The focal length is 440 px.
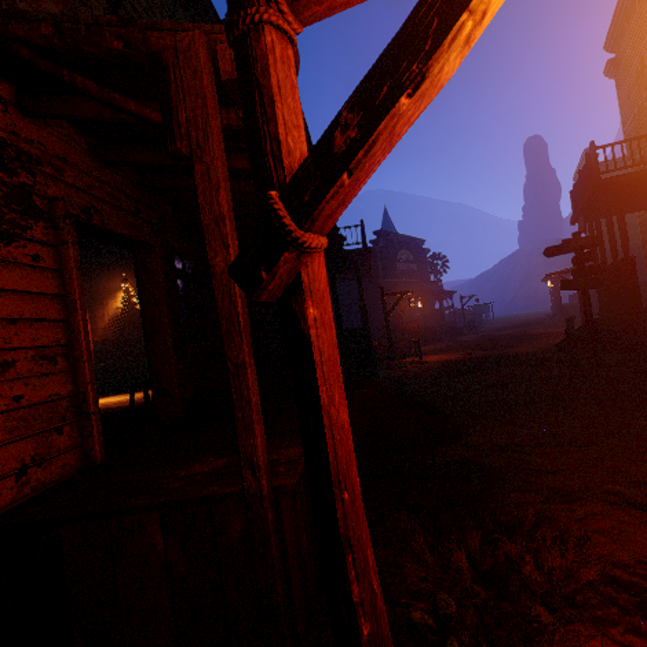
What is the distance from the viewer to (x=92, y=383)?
4.06m

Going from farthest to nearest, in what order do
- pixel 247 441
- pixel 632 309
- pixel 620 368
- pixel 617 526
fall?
pixel 632 309 → pixel 620 368 → pixel 617 526 → pixel 247 441

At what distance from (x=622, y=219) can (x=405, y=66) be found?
43.4ft

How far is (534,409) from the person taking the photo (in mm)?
7301

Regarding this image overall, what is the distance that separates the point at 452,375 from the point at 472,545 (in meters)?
10.5

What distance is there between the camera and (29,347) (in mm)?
3575

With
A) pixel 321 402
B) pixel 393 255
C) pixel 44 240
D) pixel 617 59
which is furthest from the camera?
pixel 393 255

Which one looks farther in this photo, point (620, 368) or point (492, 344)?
point (492, 344)

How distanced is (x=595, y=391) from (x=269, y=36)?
27.9 ft

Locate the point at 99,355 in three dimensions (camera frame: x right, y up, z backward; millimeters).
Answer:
(-6273, -894, -13280)

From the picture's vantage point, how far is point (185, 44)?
2568 mm

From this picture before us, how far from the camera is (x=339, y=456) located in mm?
1387

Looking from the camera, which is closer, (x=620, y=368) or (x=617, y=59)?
(x=620, y=368)

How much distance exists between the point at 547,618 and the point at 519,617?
34 centimetres

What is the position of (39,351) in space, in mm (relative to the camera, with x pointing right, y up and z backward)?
(-2185, -212, -3679)

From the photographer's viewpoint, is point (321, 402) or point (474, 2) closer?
point (474, 2)

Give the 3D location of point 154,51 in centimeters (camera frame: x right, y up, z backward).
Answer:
(-95, 157, -260)

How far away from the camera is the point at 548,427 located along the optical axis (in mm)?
6164

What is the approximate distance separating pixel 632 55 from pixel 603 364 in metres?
14.1

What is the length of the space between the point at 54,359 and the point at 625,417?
273 inches

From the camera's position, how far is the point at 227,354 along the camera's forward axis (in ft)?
8.39

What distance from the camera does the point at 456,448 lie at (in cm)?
601

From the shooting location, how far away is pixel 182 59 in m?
2.57
